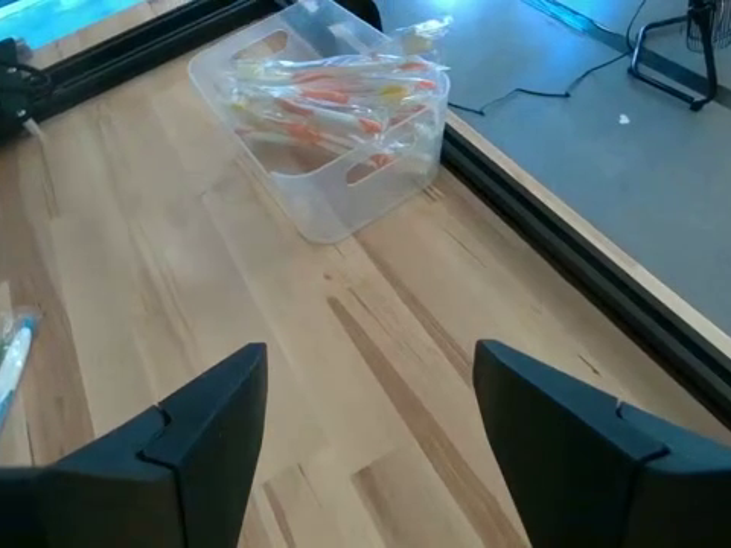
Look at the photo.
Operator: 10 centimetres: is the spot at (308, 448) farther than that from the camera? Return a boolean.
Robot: True
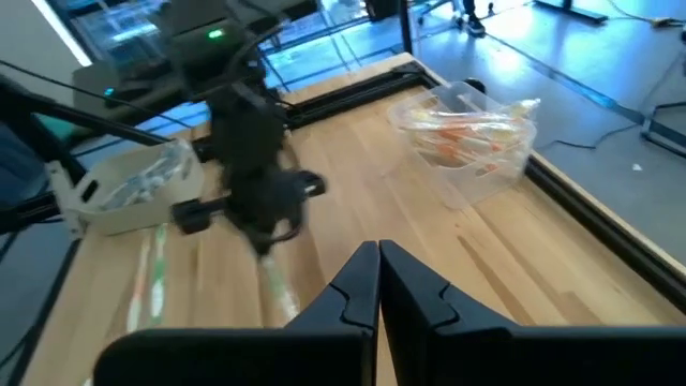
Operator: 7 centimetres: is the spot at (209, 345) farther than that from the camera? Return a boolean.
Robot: False
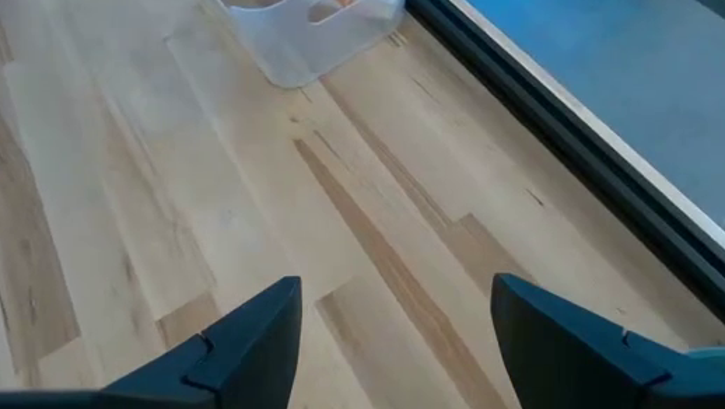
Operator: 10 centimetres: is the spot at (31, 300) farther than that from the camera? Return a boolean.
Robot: True
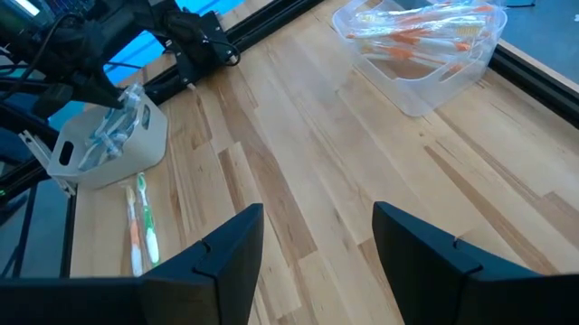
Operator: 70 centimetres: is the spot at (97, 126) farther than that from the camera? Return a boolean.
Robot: False
